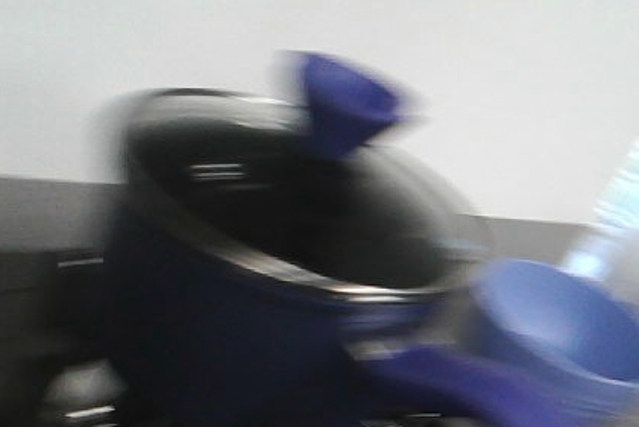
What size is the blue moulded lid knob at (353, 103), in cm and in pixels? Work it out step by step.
True size ≈ 3.9 cm
Edge pixels: (307, 108), (397, 100)
Size in the image = √((397 − 307)² + (108 − 100)²) = 90 px
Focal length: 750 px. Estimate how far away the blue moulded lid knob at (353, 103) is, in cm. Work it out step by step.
Depth = focal length × true size / size in the image = 750 × 3.9 / 90 = 32.5 cm
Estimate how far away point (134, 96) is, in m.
0.524
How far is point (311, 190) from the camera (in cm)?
31.7
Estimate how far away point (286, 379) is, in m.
0.282
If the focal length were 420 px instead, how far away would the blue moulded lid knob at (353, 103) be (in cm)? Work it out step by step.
Depth = focal length × true size / size in the image = 420 × 3.9 / 90 = 18.2 cm
